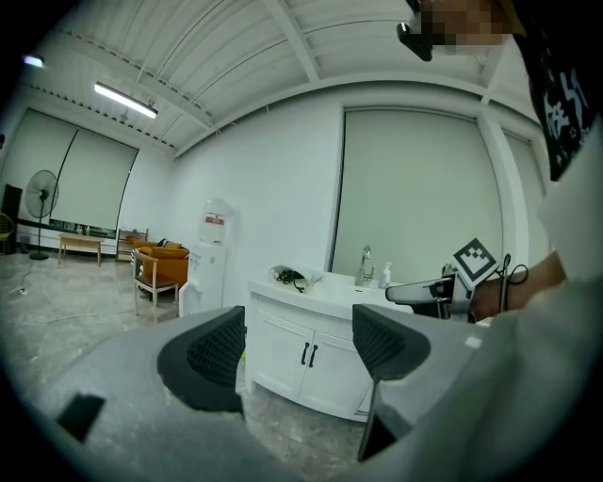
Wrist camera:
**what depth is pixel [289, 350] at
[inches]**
21.6 inches

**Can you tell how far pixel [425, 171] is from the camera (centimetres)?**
92.7 centimetres

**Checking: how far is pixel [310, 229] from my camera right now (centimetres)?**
109.3 centimetres

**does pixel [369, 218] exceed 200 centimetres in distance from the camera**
no

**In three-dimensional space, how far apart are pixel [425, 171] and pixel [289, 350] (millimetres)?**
1599 millimetres

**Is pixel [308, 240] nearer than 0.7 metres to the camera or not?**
no

